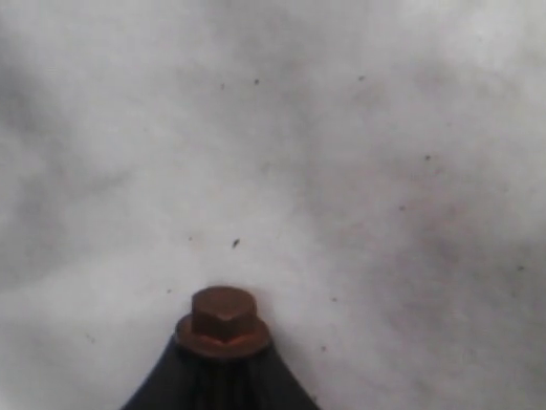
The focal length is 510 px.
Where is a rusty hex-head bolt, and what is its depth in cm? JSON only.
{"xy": [221, 327], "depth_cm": 10.3}
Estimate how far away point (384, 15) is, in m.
0.097
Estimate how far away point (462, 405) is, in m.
0.113
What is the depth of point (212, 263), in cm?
11.7
